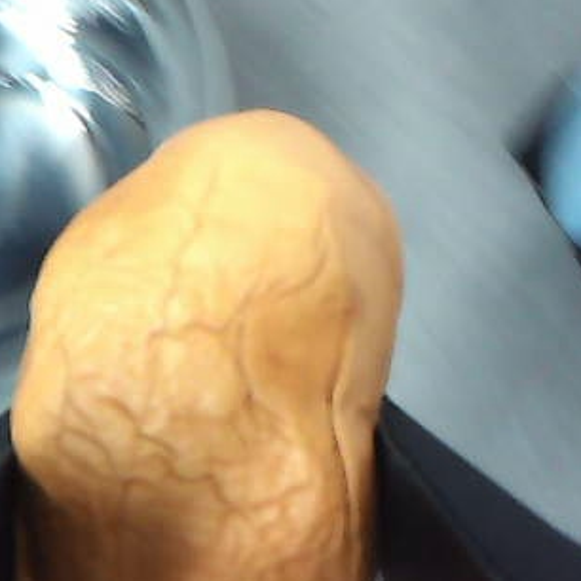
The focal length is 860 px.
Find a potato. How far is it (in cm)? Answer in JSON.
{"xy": [213, 304], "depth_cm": 9.5}
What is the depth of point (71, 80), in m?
0.42
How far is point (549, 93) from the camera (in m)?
0.47
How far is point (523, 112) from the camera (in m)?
0.47
